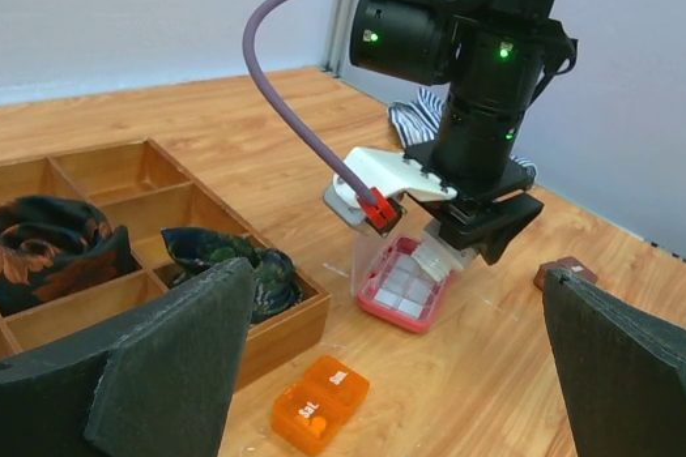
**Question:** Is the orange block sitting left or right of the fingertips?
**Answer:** left

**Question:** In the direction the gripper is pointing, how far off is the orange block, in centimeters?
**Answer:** 3.0

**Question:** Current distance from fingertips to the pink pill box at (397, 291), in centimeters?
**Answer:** 30.7

